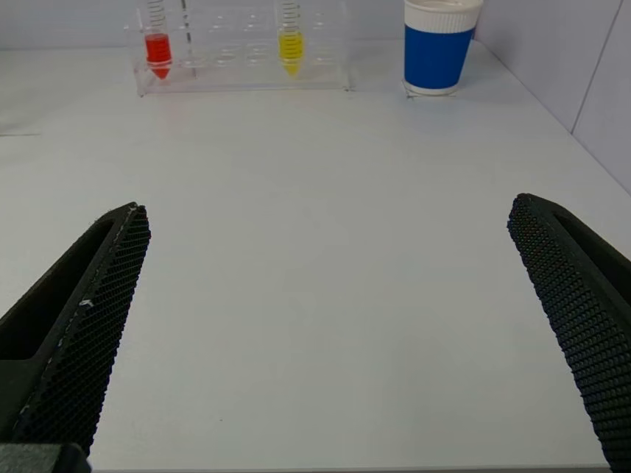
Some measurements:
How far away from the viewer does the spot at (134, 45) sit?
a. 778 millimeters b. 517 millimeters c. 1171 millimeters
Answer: b. 517 millimeters
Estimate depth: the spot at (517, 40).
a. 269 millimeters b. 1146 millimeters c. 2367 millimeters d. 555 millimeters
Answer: d. 555 millimeters
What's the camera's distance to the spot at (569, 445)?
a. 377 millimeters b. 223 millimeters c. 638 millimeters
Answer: b. 223 millimeters
